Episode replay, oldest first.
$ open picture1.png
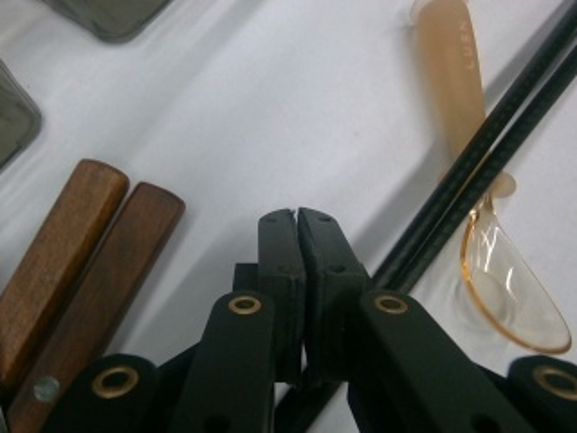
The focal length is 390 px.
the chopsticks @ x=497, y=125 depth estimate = 0.139 m
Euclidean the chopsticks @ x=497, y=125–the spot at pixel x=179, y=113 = 0.110 m
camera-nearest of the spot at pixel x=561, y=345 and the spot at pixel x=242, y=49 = the spot at pixel x=561, y=345
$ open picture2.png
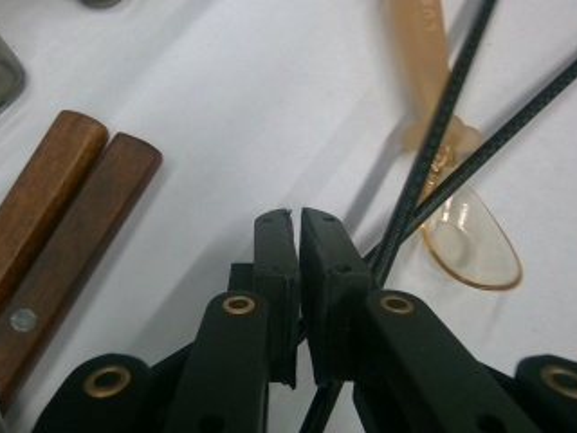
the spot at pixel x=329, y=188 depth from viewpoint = 0.135 m
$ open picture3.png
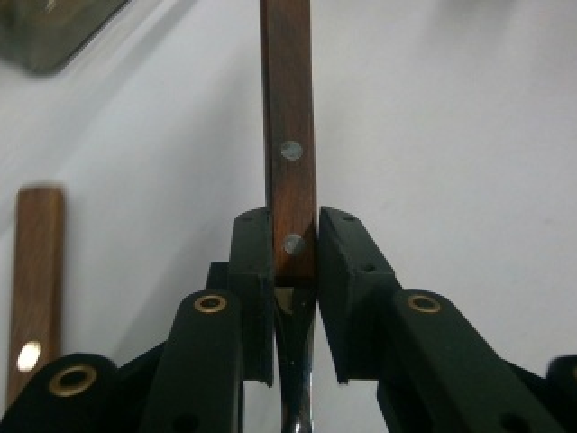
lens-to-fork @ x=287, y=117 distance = 0.094 m
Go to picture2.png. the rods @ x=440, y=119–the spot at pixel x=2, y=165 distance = 0.146 m
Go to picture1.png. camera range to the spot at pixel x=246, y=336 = 0.062 m
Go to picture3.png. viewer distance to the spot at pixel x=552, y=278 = 0.170 m
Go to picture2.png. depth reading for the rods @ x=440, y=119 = 0.134 m
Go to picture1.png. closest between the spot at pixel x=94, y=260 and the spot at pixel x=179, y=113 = the spot at pixel x=94, y=260
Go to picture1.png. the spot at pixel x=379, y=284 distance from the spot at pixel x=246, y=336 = 0.049 m
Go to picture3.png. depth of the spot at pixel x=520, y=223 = 0.180 m
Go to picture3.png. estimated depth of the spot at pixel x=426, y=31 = 0.227 m
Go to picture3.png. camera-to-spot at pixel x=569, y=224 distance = 0.183 m
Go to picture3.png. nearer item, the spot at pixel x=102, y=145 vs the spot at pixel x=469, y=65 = the spot at pixel x=102, y=145
